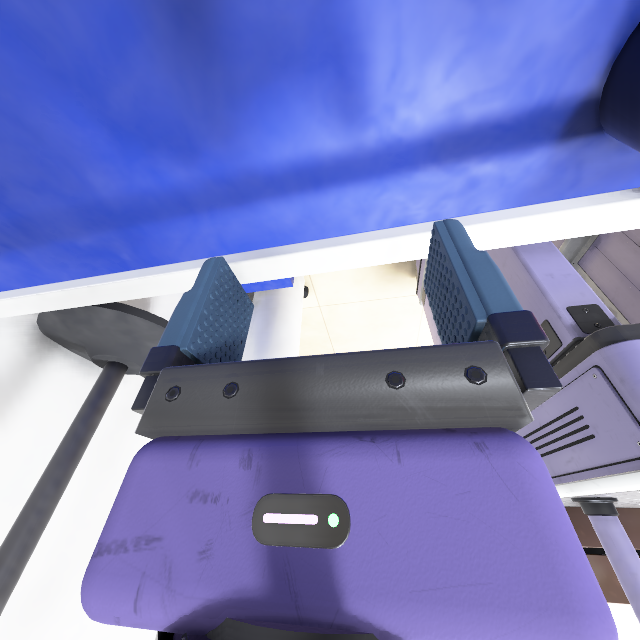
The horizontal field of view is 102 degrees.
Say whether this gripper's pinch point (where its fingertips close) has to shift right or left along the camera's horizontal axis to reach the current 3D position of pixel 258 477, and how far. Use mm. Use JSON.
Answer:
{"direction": "left", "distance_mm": 17}

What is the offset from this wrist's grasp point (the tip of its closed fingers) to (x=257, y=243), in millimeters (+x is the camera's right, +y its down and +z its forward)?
(-61, -45, 106)

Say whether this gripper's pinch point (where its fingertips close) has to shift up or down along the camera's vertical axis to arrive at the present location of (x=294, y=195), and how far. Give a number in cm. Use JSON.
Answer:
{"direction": "up", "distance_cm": 7.2}

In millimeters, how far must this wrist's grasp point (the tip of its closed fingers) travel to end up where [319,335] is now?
1646

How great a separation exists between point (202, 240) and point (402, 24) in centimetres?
19.7

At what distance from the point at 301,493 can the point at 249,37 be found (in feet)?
0.659

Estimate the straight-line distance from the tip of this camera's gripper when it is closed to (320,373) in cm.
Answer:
7.3

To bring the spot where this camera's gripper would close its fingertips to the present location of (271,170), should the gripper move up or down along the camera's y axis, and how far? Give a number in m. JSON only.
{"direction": "up", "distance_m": 0.083}

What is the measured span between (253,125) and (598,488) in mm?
520

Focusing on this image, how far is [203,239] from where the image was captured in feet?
0.762

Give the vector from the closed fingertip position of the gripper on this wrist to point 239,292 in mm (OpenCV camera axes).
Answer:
(-46, 10, 5)

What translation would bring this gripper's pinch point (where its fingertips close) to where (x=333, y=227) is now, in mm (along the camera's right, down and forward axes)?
(8, -55, 91)

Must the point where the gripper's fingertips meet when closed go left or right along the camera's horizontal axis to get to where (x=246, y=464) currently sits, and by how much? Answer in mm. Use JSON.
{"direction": "left", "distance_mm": 20}

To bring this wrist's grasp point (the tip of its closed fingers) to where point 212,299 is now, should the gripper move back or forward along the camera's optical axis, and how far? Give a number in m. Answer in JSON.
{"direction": "back", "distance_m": 0.019}

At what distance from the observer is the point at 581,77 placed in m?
0.142

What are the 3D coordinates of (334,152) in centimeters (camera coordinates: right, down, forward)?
(1.0, -11.4, 17.4)

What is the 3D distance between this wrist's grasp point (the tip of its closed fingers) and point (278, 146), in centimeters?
10.6

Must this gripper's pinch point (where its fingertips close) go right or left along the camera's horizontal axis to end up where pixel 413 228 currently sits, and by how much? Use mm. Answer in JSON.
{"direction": "right", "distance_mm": 52}

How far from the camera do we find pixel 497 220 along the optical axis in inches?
5.58

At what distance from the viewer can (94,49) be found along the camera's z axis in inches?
5.40
